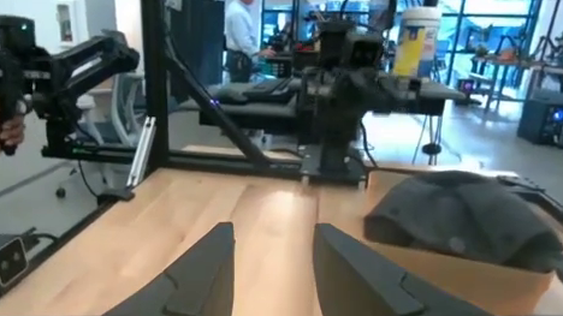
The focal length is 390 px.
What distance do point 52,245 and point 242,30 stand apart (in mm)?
3175

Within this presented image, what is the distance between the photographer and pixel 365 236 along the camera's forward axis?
464 millimetres

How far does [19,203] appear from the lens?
2.255 m

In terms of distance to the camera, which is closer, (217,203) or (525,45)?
(217,203)

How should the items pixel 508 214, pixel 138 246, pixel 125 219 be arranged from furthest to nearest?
1. pixel 125 219
2. pixel 138 246
3. pixel 508 214

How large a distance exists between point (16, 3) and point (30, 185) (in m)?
2.157

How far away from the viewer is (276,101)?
1.212 metres

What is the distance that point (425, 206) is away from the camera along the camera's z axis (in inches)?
18.57

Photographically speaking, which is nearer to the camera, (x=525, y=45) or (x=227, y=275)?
(x=227, y=275)

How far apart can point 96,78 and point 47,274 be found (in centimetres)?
47.6

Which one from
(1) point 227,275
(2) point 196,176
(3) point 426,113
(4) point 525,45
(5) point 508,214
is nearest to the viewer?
(1) point 227,275

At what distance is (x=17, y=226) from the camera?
198.5cm

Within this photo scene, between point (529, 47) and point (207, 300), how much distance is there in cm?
553.9

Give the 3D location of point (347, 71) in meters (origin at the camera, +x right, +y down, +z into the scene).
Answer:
(0.091, -0.123, 0.572)

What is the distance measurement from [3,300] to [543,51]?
5.401m

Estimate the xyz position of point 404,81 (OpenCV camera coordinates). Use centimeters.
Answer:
(18.5, -11.6, 61.6)

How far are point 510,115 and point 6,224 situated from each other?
5.439 m

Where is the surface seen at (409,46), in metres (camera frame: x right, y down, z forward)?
(0.371, -0.326, 1.193)

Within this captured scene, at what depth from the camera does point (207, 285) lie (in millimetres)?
66

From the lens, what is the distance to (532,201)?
2.481 ft

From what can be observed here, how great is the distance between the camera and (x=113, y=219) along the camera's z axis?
1.871ft

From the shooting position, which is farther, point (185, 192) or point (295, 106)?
point (295, 106)

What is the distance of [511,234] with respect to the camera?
412 mm
